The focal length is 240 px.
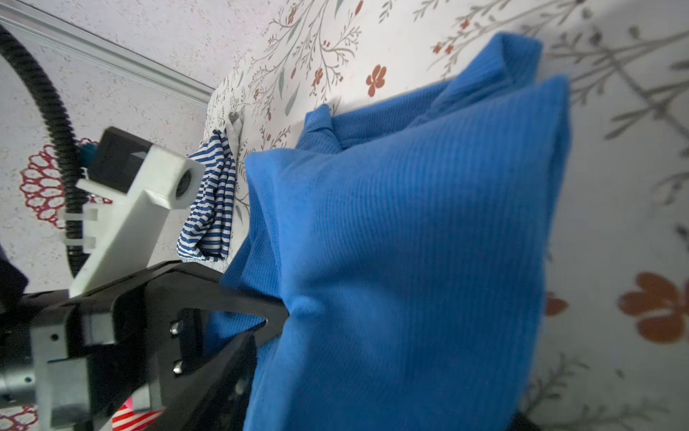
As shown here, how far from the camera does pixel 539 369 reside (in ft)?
0.250

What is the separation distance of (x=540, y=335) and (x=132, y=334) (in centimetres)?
18.7

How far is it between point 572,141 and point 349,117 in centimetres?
10.9

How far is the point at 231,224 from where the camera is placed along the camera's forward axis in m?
0.306

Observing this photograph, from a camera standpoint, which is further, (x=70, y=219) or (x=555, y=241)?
(x=70, y=219)

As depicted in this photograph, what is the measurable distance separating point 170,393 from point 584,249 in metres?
0.202

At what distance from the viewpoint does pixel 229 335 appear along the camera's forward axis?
15.2cm

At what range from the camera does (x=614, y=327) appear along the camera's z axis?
6.6cm

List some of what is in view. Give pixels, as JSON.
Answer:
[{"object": "blue cloth", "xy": [410, 223]}]

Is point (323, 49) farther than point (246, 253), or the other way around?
point (323, 49)

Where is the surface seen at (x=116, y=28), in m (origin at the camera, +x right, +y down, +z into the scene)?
(-0.395, -0.303, 0.406)

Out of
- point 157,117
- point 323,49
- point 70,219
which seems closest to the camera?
point 70,219

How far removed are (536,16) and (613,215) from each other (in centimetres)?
7.0

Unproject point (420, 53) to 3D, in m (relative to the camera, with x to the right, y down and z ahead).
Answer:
(0.039, -0.078, 0.122)

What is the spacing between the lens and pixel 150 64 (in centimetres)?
48.5

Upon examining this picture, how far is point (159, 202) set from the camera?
0.140 m

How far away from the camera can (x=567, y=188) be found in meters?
0.076

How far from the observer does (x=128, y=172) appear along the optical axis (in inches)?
5.19
